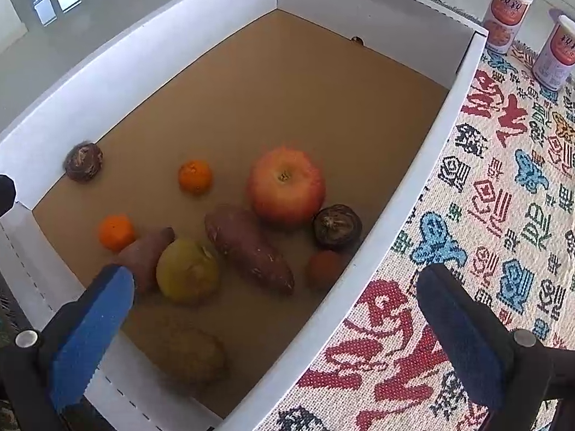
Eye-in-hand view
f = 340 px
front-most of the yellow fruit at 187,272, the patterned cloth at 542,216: yellow fruit
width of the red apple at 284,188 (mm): 63
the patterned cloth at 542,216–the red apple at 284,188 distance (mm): 307
